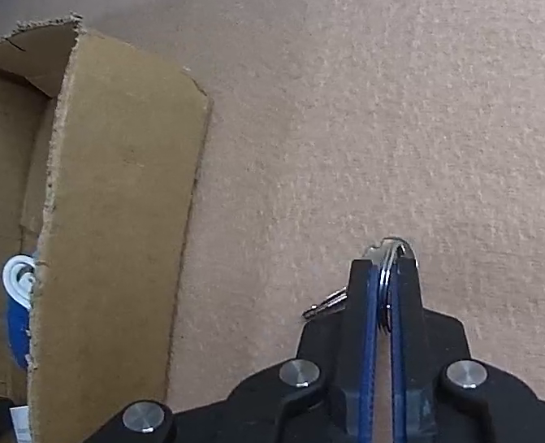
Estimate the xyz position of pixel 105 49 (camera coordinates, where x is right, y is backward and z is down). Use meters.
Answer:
(-0.055, -0.148, -0.052)

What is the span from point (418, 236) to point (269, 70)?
8.4 centimetres

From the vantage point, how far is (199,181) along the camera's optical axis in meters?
0.194

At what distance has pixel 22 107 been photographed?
275mm

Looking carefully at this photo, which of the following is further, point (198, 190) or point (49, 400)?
point (198, 190)

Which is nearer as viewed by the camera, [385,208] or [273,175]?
[385,208]

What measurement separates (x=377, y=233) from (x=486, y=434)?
0.086m

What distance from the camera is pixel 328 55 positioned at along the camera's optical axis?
162 mm

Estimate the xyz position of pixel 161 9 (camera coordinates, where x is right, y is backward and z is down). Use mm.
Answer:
(-59, -227, -100)

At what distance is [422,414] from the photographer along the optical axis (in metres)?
0.071

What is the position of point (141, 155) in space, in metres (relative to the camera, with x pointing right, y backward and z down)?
(-0.045, -0.166, -0.021)

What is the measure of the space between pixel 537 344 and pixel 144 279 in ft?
0.421

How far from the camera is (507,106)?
0.123 meters

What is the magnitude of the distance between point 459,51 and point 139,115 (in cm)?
10.5

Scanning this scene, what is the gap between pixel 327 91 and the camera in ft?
0.528

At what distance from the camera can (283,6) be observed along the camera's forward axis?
178 mm

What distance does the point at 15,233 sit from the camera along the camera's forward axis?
287 millimetres

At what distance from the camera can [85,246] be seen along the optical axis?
0.497 feet

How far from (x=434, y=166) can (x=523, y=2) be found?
0.056 meters

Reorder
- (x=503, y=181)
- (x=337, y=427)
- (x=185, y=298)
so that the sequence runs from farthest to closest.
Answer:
1. (x=185, y=298)
2. (x=503, y=181)
3. (x=337, y=427)

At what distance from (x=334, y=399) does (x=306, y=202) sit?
9.2 centimetres

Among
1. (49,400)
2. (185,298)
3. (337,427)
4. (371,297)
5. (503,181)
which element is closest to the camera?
(337,427)

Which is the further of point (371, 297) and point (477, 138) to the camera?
point (477, 138)
